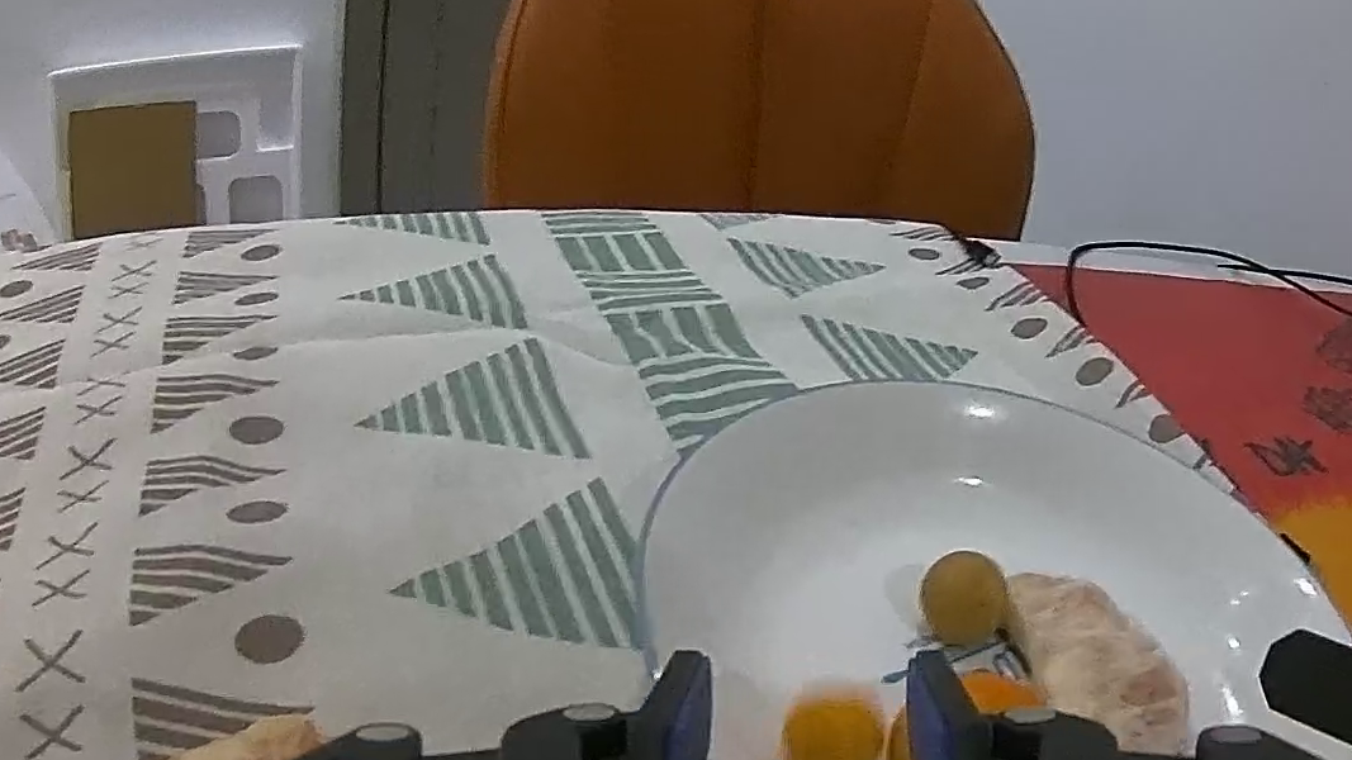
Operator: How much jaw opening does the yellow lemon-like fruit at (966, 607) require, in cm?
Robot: 2.3 cm
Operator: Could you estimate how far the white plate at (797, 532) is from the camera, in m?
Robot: 0.270 m
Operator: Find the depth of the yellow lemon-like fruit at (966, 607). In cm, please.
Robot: 24.9 cm
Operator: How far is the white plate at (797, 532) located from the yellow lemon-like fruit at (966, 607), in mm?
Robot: 54 mm
